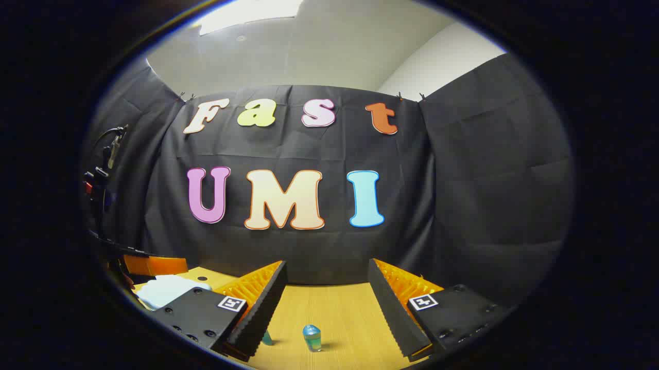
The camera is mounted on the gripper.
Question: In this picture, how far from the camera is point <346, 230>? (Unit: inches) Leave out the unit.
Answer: 27.9

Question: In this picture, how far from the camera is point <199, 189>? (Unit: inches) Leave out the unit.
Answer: 24.8

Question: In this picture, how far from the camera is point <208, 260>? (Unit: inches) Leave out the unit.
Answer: 24.1

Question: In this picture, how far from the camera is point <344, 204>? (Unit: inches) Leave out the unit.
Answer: 29.2

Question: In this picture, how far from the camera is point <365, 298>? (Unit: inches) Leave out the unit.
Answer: 21.8

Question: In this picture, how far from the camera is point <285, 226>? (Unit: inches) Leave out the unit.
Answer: 26.6

